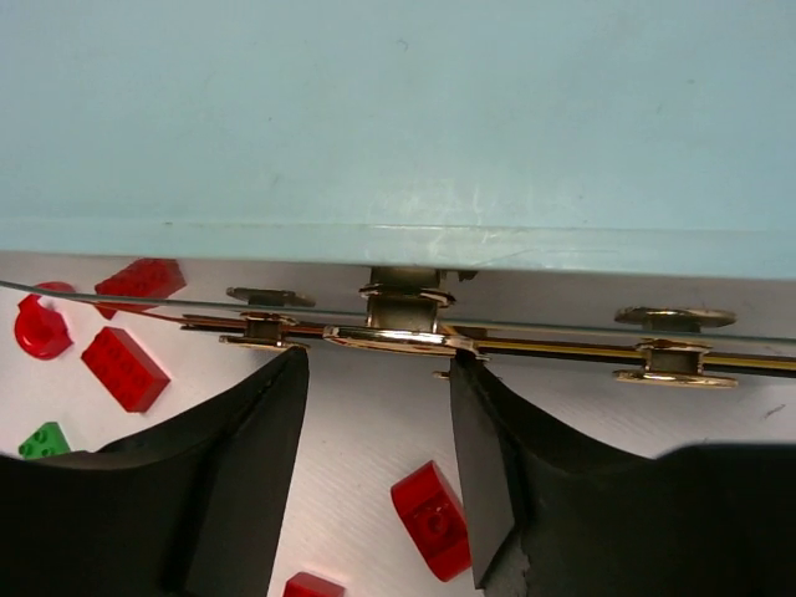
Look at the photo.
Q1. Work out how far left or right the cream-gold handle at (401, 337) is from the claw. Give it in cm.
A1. Approximately 0.7 centimeters right.

